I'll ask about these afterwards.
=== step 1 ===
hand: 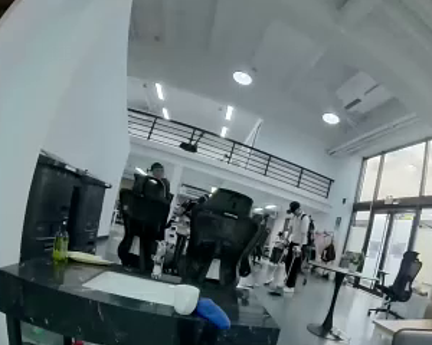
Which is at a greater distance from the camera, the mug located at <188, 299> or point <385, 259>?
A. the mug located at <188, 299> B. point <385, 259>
B
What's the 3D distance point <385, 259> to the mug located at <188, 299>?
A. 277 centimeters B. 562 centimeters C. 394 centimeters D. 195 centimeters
B
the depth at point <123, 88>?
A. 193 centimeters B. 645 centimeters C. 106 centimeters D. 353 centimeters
D
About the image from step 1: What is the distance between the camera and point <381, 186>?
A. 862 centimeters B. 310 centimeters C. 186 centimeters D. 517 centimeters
D
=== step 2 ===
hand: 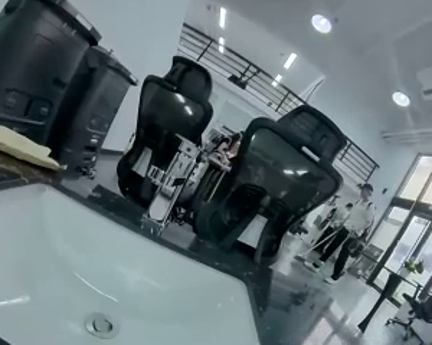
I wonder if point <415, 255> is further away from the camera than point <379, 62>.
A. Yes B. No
B
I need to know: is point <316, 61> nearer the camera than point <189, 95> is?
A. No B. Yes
A
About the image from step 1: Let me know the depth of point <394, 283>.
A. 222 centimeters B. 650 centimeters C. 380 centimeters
A
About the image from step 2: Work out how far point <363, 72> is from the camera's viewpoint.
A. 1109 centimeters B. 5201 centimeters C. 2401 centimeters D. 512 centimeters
D
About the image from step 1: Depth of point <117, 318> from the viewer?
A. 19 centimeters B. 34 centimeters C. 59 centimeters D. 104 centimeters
C
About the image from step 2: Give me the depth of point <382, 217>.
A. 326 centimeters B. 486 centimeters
B
